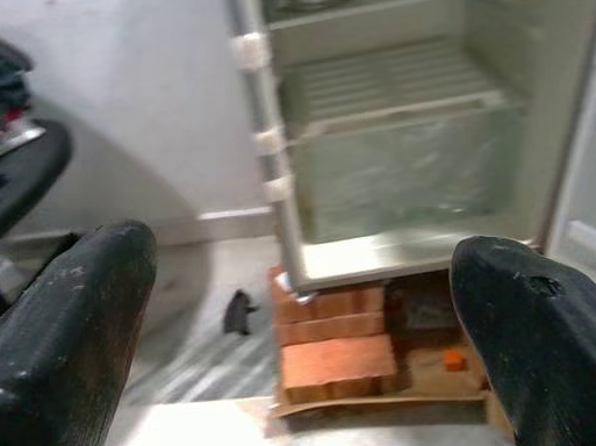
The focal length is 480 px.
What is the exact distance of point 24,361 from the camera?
56mm

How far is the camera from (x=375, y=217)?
859 mm

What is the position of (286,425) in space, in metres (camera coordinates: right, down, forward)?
(-0.022, 0.369, 0.857)

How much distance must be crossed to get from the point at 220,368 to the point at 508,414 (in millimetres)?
950

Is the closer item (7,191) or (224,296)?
(7,191)

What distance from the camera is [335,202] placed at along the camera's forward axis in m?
0.83

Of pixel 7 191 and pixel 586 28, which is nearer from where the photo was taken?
pixel 586 28

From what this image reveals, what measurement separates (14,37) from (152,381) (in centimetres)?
78.6

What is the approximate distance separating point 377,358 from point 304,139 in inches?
16.51

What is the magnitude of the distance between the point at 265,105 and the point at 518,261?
55.5 cm

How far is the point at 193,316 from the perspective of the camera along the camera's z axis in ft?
3.58

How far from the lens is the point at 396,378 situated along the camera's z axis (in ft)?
2.83

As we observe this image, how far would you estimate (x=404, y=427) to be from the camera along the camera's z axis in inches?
32.63

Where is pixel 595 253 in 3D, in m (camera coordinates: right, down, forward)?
(0.364, 0.038, 0.596)

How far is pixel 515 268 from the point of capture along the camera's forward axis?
81 mm

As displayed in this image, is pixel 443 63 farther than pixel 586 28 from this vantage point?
Yes

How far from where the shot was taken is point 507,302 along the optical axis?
8.1 cm

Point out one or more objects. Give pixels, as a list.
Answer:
- clear drawer (410, 174)
